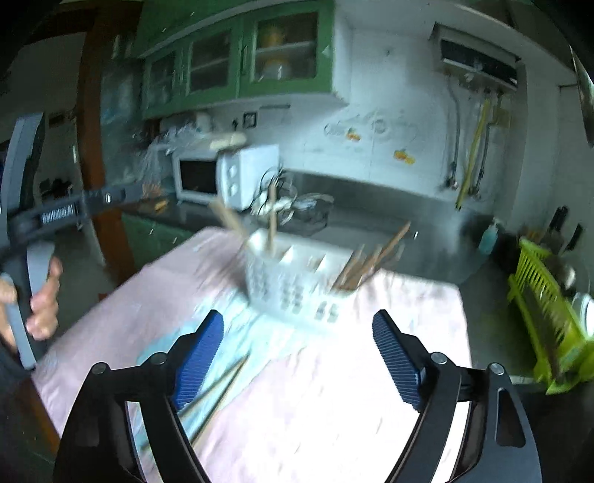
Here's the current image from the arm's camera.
Work out how far the white utensil caddy at (293, 282) is from the camera's viewpoint. Answer in cm.
Answer: 35.0
What depth does the camera see the pink cloth at (333, 389) at? Answer in cm.
Answer: 29.6
Is the point at (321, 167) less than 200 cm from the camera? Write 1 for yes and 0 for no.
Answer: 1
How far does the camera sit from the point at (111, 219)? Answer in cm.
Answer: 99.5
Give me the range from the camera to the point at (254, 147). Answer in cm.
Answer: 85.4
Ranking the point at (215, 151) and the point at (453, 331) by distance from the camera, which comes out farther?
Answer: point at (215, 151)
Can you tell how far the point at (333, 300) is from the camera? Answer in cm.
Answer: 33.9
What's the z-distance of the point at (352, 363) from the camera? Answer in cm.
Answer: 33.8
